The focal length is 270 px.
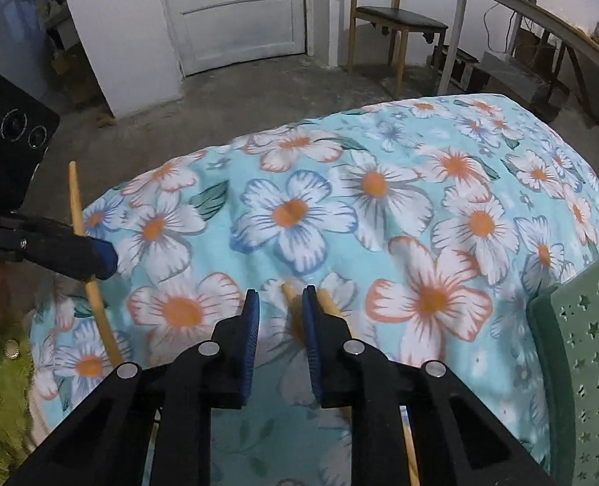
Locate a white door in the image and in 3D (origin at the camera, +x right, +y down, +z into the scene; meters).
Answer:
(233,2), at (-0.332, -1.318, 1.018)

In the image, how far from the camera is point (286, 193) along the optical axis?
6.29 inches

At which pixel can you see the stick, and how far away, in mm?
(77, 200), 96 mm

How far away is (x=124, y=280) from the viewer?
5.40 inches

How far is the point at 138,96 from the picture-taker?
1.13m

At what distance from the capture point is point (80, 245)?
8.5 cm

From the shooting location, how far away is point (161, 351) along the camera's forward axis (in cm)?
11.6

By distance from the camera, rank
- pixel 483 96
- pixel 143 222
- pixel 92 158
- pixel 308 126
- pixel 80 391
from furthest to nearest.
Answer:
pixel 92 158 > pixel 483 96 > pixel 308 126 > pixel 143 222 > pixel 80 391

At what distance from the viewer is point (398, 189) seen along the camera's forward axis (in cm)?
15.4

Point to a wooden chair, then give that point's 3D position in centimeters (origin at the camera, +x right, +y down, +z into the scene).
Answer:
(396, 20), at (44.5, -94.0, 81.4)

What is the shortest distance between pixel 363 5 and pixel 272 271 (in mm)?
1570

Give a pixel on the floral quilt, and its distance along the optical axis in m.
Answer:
[370, 183], 0.157 m

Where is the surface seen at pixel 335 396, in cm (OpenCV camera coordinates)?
(1.1, 4.3, 6.6)

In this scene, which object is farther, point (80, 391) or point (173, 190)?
point (173, 190)

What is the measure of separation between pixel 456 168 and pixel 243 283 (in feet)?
0.53

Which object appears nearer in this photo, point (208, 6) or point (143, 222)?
point (143, 222)

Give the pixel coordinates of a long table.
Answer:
[546, 24]

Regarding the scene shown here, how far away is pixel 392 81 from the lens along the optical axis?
4.080 ft

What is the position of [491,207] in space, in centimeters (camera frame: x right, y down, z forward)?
(12.5, -2.1, 14.3)

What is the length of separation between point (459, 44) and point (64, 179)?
251.9 centimetres

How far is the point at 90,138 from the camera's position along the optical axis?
1077 millimetres

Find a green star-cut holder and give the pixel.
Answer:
[590,337]

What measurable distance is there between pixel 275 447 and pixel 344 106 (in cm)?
121.8
